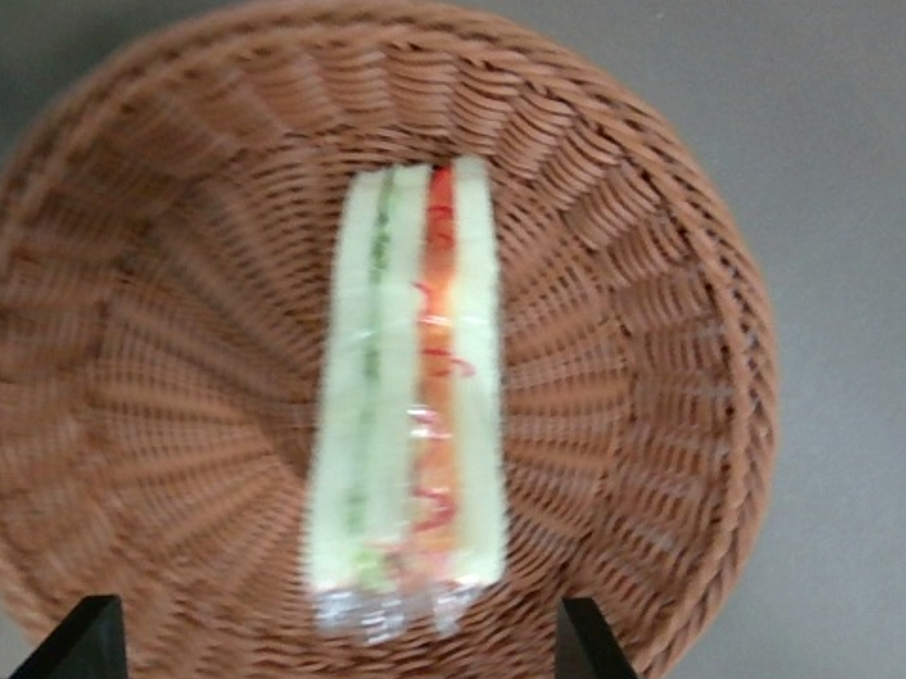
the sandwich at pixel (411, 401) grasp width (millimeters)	52
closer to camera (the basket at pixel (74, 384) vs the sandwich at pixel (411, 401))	sandwich
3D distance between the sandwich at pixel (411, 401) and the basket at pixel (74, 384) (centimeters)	16.0
